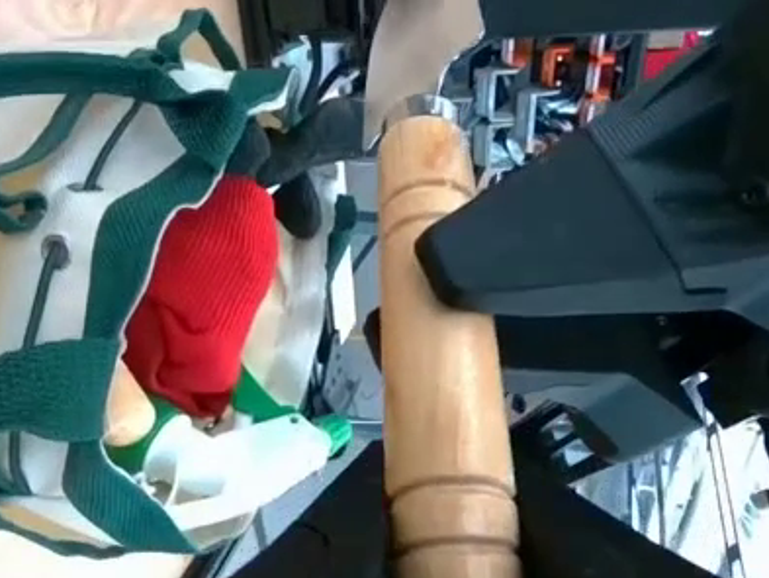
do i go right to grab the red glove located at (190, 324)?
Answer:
nope
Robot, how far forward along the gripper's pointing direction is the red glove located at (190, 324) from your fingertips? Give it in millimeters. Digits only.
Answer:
116
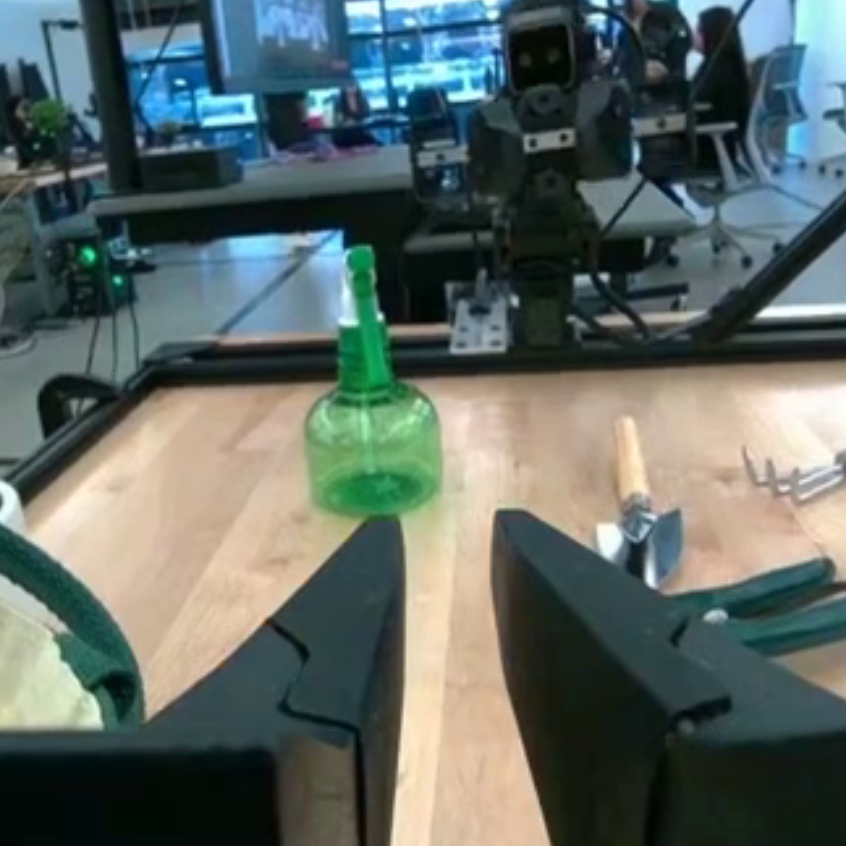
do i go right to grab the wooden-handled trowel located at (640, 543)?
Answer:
yep
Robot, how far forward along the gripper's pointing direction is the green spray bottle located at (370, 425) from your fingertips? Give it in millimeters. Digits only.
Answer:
371
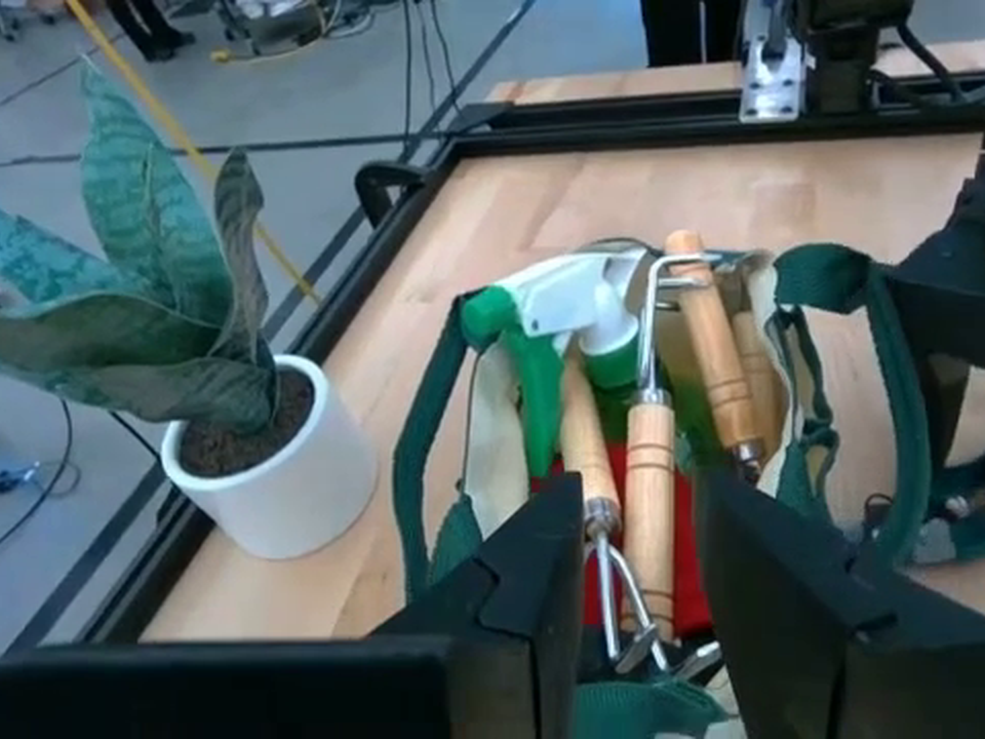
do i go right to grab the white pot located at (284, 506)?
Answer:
nope
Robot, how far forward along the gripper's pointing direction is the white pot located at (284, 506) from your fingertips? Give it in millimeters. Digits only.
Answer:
208
